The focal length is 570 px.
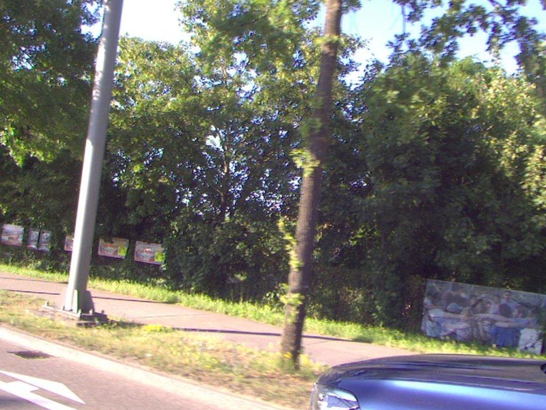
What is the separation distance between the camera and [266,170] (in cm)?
1771

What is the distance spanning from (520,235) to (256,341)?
9.57m

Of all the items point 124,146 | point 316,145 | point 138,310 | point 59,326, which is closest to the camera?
point 316,145

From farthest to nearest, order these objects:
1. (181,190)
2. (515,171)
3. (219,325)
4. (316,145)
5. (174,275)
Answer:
(181,190) > (174,275) > (515,171) > (219,325) > (316,145)

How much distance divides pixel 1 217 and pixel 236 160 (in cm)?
1161

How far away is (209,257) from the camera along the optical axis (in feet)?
63.6

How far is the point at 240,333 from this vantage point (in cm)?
1101

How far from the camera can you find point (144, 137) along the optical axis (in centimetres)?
1685

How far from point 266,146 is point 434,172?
222 inches

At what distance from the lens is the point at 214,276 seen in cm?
1985

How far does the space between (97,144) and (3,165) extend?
1592 cm

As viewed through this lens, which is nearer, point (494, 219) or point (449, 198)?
point (449, 198)

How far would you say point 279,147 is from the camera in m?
18.4

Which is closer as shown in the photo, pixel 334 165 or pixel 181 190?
pixel 334 165

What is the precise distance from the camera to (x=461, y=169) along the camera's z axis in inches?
633

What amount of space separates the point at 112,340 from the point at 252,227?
29.5ft

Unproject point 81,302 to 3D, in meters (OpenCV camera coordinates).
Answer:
(-3.54, 1.73, 10.36)

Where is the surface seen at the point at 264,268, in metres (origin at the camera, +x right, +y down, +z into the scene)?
(-0.28, 2.12, 19.38)

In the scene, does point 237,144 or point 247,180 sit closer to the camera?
point 237,144

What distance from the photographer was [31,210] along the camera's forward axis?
20982mm

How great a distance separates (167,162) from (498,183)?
9874 mm

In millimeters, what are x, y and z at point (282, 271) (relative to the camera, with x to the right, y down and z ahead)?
(305, 2146, 18965)

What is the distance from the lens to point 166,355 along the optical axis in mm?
7983
